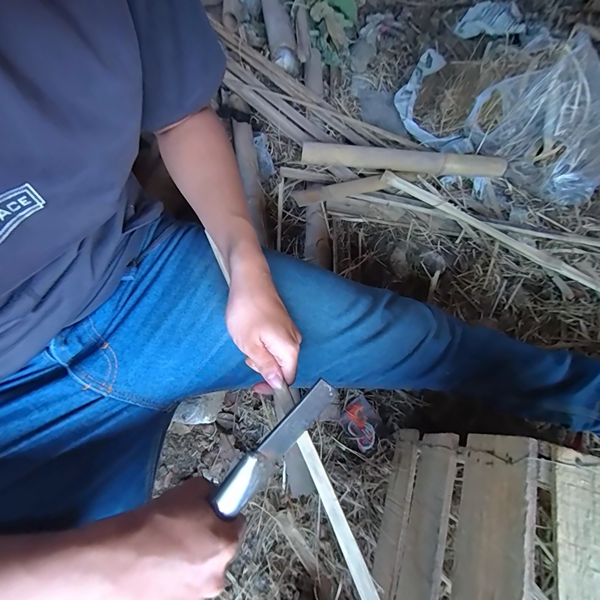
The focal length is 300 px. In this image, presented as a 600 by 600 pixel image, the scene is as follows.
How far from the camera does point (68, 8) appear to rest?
175 mm

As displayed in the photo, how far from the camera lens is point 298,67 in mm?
812

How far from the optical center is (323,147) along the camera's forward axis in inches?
25.85

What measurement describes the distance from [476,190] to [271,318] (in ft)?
2.221

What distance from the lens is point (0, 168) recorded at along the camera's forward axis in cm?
17.5

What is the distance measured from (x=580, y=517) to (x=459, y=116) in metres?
0.852

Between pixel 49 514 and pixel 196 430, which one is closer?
pixel 49 514

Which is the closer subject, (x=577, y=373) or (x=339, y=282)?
(x=339, y=282)

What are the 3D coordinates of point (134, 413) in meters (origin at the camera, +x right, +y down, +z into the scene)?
(-0.181, 0.124, 0.328)

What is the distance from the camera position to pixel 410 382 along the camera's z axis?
42.3cm

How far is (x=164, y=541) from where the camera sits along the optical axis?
0.244m

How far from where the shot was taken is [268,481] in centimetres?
49.7

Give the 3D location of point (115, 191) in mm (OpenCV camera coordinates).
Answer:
(-153, -90, 250)

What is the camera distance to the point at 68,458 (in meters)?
0.290

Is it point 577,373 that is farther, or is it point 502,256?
point 502,256

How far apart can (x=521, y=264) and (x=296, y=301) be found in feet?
1.779

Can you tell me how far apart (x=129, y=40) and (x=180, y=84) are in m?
0.087

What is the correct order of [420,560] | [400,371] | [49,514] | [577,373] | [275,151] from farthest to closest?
[275,151]
[577,373]
[400,371]
[420,560]
[49,514]

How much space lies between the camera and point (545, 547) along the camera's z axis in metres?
0.192

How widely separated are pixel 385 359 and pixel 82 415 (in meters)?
0.350

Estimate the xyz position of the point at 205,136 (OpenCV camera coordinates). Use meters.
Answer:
(-0.106, -0.184, 0.338)

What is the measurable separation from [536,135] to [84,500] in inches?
36.57

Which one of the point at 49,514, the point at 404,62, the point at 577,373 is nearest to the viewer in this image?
the point at 49,514
